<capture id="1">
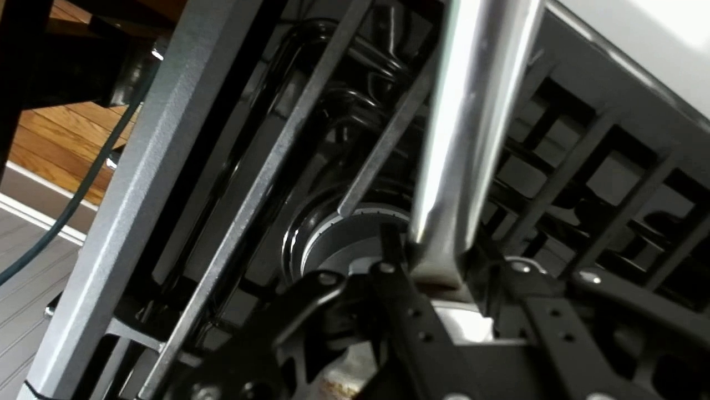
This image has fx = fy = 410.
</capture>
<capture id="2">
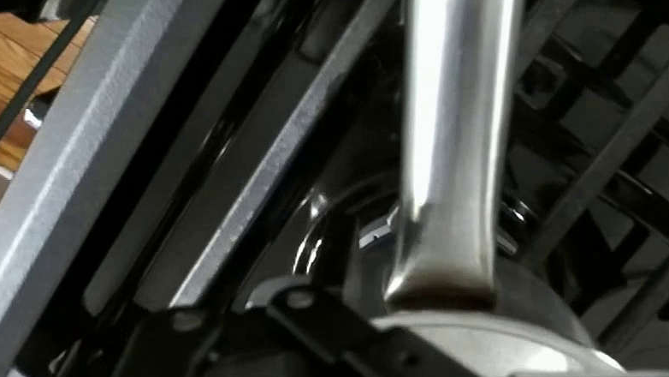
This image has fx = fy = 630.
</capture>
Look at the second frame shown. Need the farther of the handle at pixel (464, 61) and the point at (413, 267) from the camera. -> the point at (413, 267)
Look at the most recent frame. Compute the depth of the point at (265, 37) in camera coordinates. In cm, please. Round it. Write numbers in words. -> twenty-six centimetres
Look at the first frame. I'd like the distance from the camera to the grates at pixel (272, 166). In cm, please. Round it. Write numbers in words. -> twenty-four centimetres
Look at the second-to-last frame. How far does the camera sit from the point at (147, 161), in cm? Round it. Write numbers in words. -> twenty-four centimetres
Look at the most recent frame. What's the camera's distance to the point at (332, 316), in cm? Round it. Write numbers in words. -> eleven centimetres
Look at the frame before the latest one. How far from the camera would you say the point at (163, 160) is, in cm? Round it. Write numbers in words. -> twenty-four centimetres
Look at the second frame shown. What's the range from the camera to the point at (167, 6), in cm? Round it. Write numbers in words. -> twenty-two centimetres
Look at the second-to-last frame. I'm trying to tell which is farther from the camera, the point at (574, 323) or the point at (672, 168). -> the point at (672, 168)
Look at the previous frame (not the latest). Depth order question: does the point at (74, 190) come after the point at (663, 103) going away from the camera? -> yes
